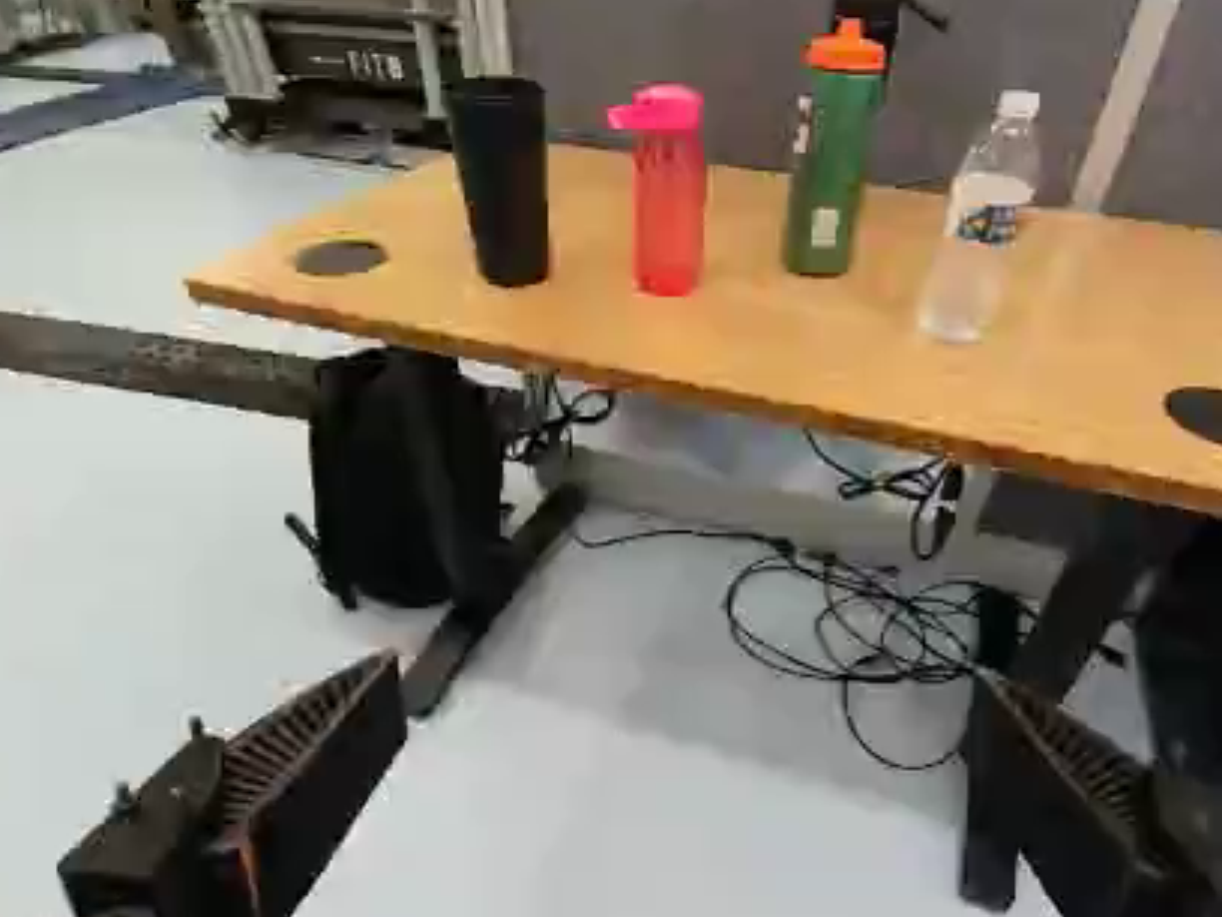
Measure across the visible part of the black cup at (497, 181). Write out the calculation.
Actual size: about 7.3 cm
Opposite edges: (462, 183), (545, 180)
Apparent size = sqrt((545 - 462)^2 + (183 - 180)^2) = 83 px
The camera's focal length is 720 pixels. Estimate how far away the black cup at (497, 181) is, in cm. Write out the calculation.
Depth = focal length * actual size / apparent size = 720 * 7.3 / 83 = 63.3 cm
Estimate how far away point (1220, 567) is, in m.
1.014
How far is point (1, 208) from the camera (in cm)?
280.9
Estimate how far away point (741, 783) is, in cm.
105.1
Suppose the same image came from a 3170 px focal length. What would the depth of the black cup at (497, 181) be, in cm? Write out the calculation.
Depth = focal length * actual size / apparent size = 3170 * 7.3 / 83 = 278.8 cm
